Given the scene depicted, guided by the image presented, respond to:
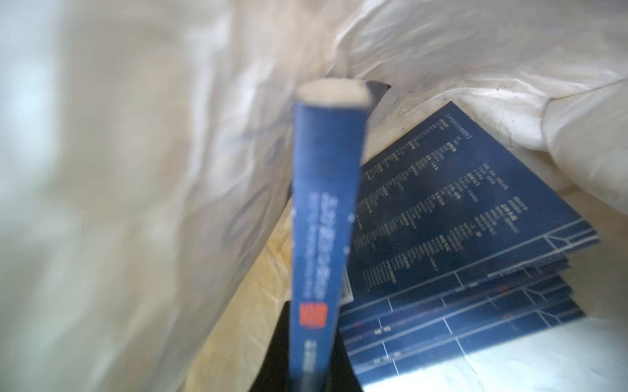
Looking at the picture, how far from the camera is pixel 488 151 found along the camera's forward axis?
6.26 inches

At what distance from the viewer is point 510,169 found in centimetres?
14.7

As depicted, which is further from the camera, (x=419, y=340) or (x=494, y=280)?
(x=419, y=340)

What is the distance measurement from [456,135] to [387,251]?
10.5 cm

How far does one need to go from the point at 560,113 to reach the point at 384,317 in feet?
0.588

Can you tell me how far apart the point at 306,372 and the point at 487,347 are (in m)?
0.150

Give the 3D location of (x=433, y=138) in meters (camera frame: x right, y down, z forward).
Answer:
(0.111, -0.043, 0.192)

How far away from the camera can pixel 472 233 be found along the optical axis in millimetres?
149

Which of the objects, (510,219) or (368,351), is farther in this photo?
(368,351)

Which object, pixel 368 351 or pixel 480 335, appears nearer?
pixel 480 335

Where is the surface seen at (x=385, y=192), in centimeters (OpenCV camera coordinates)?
(7.4, 0.1, 20.5)

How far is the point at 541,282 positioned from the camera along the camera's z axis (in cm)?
13.3

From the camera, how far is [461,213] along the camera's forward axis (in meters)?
0.157

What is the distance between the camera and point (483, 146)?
0.162 metres

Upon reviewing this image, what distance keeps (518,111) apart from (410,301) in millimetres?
156

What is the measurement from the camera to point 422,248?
0.167 metres

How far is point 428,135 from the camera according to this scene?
0.642 feet
